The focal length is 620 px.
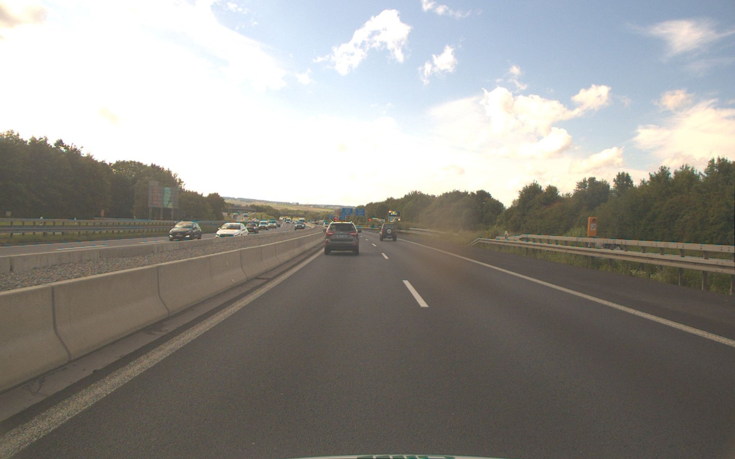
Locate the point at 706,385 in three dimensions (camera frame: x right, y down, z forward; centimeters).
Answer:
(329, 150, 612)

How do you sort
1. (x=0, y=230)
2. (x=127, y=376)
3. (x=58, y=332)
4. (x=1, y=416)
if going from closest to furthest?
(x=1, y=416)
(x=127, y=376)
(x=58, y=332)
(x=0, y=230)

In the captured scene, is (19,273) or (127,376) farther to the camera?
(19,273)

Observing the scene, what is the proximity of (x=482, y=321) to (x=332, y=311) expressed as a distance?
8.82 ft

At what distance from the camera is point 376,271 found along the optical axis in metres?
21.1

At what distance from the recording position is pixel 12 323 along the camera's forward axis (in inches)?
238

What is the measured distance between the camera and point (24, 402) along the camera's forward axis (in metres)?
5.50

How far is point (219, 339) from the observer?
8.31 meters

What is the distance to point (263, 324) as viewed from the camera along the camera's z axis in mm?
9716

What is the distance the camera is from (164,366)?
673 cm

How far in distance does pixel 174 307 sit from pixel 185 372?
4.36 m

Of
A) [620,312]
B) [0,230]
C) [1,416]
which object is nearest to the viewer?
[1,416]

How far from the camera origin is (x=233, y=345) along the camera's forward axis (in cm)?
791

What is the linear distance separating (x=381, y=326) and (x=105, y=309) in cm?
394

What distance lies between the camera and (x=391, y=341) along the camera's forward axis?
8.32m

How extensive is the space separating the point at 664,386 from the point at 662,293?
31.2ft

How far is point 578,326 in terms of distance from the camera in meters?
9.69

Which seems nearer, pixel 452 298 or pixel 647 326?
pixel 647 326

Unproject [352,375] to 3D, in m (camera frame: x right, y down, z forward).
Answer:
(-0.22, 1.49, 6.45)

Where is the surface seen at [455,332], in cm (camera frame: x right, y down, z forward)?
(123, 151, 922)

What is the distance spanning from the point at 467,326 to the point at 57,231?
40016mm

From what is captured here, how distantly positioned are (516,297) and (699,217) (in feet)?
221

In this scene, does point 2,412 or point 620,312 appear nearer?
point 2,412
